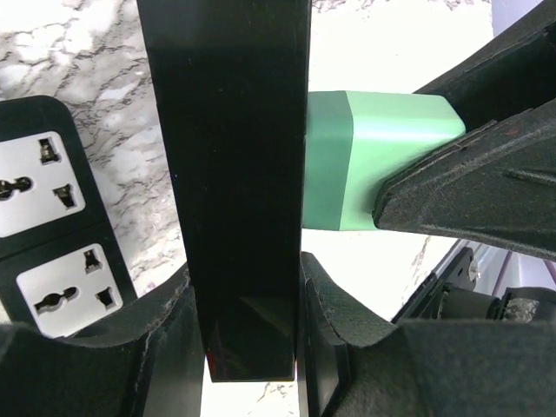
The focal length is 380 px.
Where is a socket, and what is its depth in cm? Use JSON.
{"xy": [19, 174], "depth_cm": 14.3}
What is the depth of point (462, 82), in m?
0.116
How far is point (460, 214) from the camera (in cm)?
10.8
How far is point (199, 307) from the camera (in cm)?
10.8
